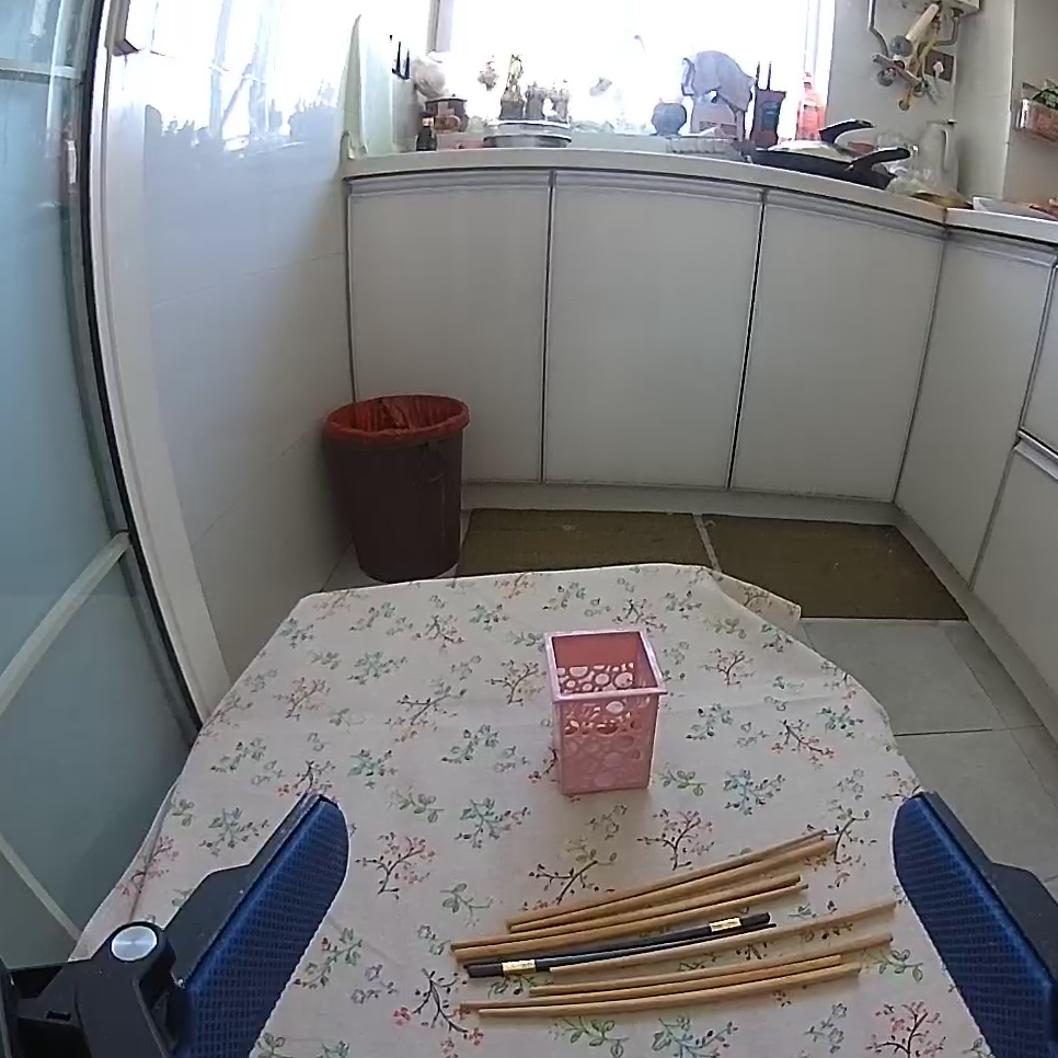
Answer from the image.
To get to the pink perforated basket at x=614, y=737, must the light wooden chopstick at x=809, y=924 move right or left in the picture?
Left.
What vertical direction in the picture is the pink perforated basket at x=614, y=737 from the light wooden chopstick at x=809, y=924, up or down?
Up.
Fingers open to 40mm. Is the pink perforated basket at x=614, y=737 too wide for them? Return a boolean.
True
